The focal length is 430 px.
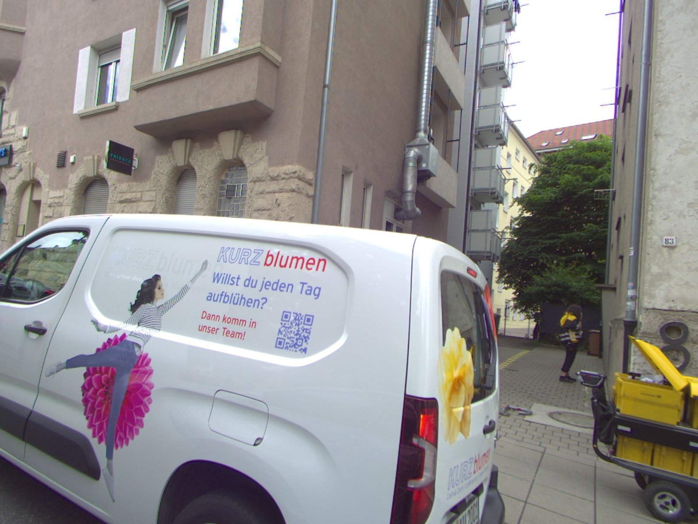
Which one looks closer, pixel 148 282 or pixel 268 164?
pixel 148 282

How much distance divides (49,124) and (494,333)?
47.7 ft

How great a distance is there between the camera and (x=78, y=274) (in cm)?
240

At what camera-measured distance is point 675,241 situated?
498 centimetres

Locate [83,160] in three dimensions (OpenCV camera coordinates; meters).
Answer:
(-6.96, -2.56, 10.97)

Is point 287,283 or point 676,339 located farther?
point 676,339

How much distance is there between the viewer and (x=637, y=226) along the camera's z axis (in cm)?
674

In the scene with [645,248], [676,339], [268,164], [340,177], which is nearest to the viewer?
[676,339]

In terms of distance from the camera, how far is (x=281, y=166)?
25.6 ft

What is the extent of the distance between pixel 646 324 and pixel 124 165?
33.3ft

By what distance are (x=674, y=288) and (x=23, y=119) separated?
16.7 metres

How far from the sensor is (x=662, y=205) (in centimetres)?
508

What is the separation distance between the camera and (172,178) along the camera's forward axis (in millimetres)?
9514

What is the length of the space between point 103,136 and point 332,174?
21.6ft

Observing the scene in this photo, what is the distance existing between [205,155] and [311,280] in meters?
8.06

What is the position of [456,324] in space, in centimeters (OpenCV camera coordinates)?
(43, 24, 176)

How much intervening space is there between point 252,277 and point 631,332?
17.7 ft

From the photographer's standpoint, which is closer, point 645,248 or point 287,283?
point 287,283

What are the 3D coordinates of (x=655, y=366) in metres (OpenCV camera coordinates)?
(3.00, 0.99, 4.39)

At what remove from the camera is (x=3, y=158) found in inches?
524

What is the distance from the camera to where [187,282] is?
2082mm

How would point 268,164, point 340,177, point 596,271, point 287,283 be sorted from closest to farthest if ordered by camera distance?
point 287,283 < point 268,164 < point 340,177 < point 596,271

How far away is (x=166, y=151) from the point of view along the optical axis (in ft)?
31.3
